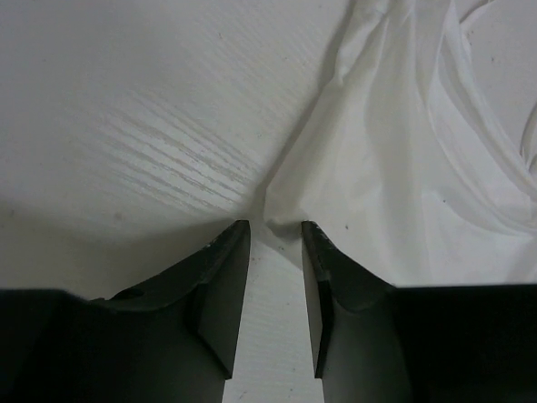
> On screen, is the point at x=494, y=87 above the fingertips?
Yes
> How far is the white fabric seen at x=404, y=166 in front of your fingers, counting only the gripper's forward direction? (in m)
About 0.06 meters
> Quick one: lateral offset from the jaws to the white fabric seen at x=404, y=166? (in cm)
Right 8 centimeters
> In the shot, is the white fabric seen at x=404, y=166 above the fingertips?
Yes
